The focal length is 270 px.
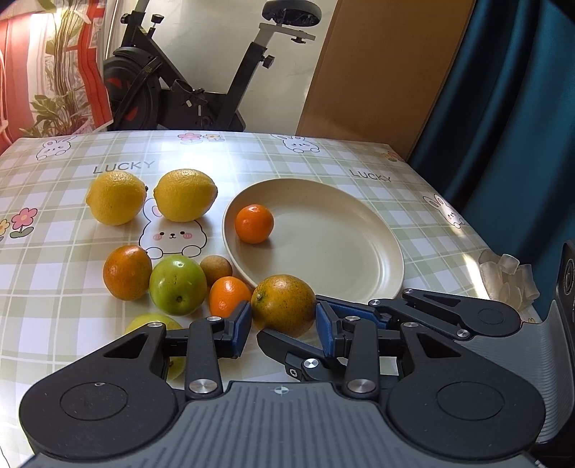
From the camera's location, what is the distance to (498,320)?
11.7cm

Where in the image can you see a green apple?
(178, 285)

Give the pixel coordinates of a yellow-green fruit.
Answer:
[141,322]

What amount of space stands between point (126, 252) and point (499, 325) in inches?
9.92

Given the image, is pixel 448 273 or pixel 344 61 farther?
pixel 344 61

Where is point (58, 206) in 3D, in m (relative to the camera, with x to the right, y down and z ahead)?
(-0.263, -0.043, 0.234)

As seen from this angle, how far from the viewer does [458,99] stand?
0.47 m

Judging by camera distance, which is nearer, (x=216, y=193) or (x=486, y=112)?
(x=216, y=193)

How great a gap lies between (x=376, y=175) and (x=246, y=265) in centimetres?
33.1

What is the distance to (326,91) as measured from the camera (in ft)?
1.88

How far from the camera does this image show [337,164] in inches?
17.61

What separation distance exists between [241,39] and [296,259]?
1214 millimetres

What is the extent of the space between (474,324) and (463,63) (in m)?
0.64

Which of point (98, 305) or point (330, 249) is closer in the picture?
point (98, 305)

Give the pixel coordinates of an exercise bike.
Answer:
(195, 107)

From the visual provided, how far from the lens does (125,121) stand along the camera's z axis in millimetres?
974

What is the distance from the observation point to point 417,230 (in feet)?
1.19

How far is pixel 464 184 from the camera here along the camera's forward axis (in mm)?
512

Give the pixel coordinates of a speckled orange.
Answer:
[283, 305]

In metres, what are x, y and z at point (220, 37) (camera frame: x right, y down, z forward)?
(-0.290, -0.965, 0.970)

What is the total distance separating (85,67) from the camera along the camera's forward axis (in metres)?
0.67

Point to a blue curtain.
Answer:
[510, 107]

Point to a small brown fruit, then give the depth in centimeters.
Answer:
(216, 269), 21.2 centimeters
